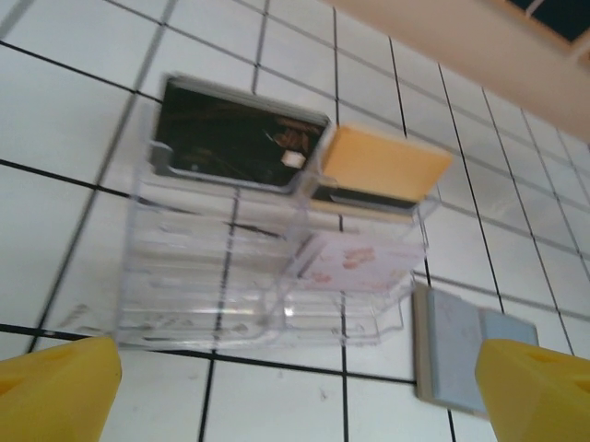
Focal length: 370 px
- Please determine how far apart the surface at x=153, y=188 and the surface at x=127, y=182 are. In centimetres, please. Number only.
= 1.8
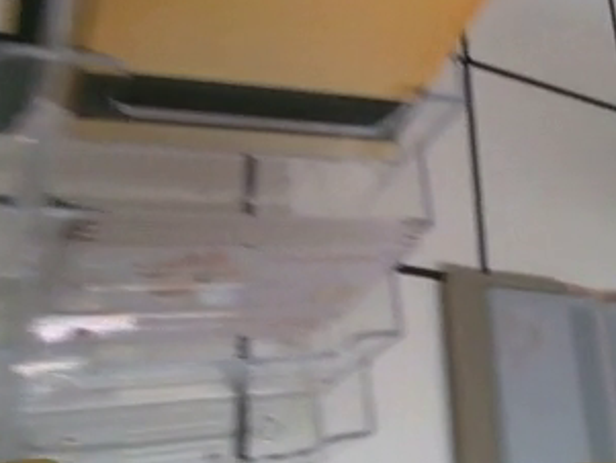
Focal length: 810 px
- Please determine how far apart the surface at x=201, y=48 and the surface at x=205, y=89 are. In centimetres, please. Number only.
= 1.2
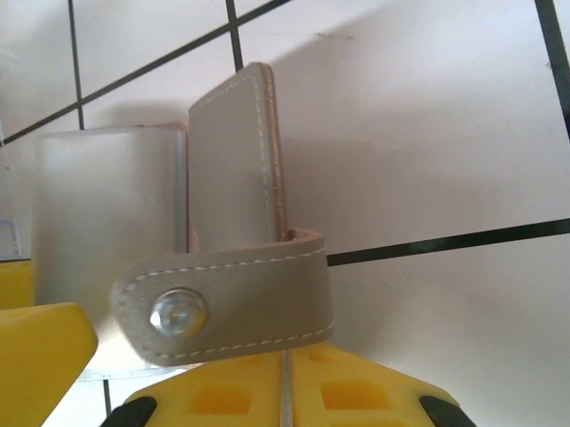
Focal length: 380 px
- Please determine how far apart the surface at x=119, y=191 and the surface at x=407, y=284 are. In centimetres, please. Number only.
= 10.9
